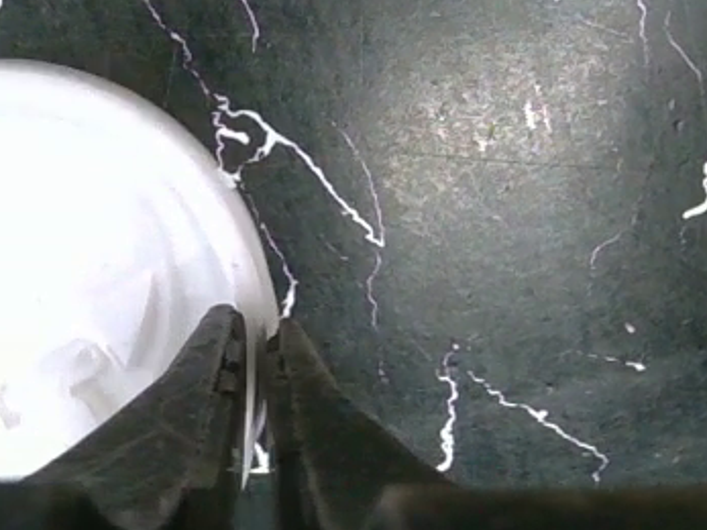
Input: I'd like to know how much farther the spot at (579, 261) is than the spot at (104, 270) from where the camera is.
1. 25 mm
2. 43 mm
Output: 1
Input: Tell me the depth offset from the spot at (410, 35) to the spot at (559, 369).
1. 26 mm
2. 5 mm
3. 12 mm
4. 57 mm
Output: 1
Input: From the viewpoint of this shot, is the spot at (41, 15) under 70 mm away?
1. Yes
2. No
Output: 2
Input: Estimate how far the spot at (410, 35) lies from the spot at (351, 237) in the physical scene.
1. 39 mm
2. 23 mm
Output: 1
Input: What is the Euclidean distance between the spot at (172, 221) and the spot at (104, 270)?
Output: 15 mm
